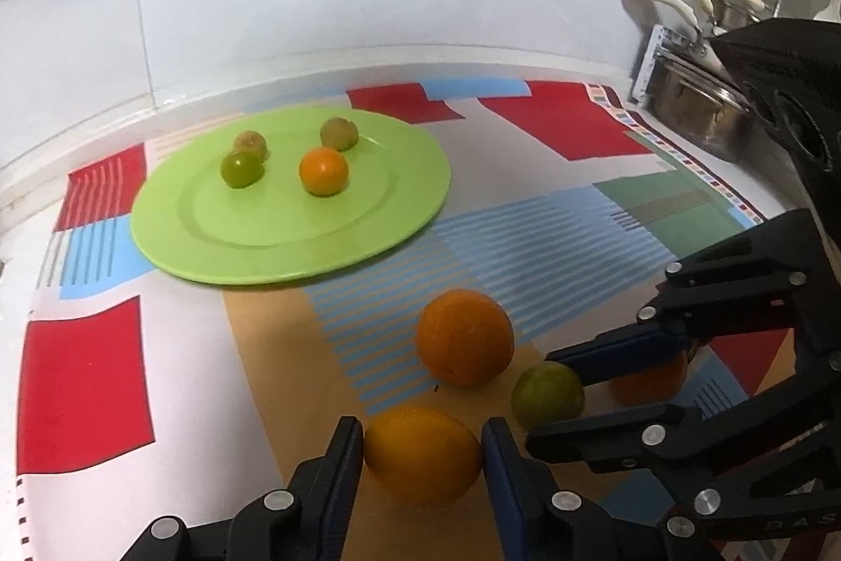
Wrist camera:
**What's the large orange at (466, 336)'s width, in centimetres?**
3.8 cm

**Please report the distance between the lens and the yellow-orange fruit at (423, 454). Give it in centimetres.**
10.9 cm

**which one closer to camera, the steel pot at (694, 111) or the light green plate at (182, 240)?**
the light green plate

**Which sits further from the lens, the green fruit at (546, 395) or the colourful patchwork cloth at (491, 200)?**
the colourful patchwork cloth

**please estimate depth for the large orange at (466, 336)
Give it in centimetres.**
14.2 cm

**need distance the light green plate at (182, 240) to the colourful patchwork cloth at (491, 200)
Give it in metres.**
0.200 m

